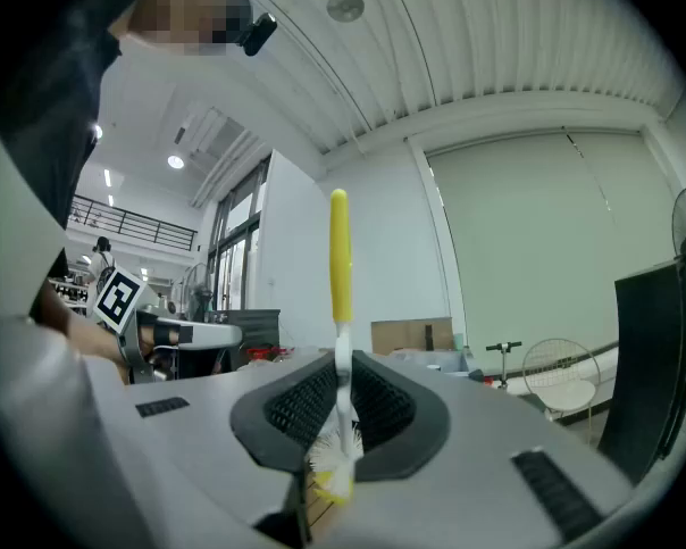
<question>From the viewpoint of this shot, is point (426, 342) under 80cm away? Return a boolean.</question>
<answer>false</answer>
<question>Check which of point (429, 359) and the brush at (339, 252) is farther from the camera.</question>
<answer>Point (429, 359) is the farther one.</answer>
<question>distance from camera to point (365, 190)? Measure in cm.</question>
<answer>160.8cm, roughly.</answer>
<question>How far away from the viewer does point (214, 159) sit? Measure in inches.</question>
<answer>I'd say 152.3in.</answer>
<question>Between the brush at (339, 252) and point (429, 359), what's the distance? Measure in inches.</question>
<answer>Roughly 44.8in in a straight line.</answer>
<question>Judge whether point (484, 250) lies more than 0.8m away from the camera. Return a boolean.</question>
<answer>true</answer>
